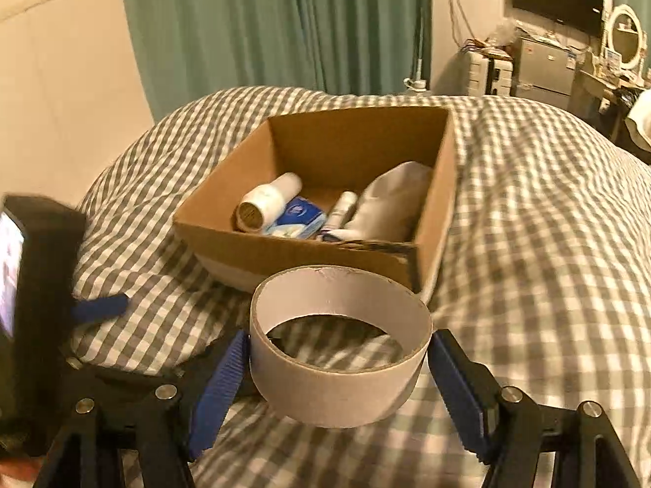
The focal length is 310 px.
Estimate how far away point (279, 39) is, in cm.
153.0
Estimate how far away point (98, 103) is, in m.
0.559
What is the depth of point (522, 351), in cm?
13.7
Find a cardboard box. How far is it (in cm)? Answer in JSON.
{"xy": [338, 151], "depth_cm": 35.4}
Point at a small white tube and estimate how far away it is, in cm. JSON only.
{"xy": [264, 203], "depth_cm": 31.2}
